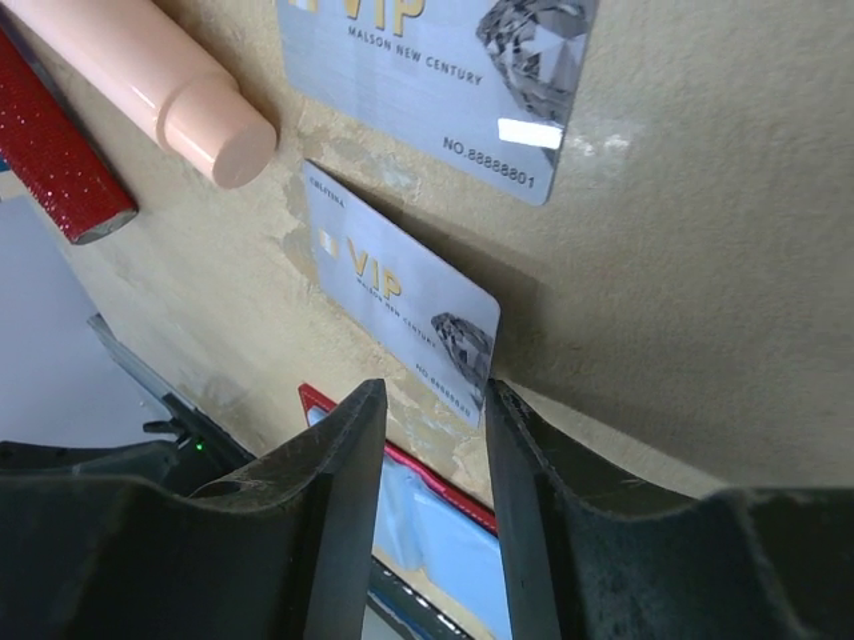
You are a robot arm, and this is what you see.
**Say how far the tool tip is from the card at pixel [424, 312]. A rough figure will do.**
about 23 mm

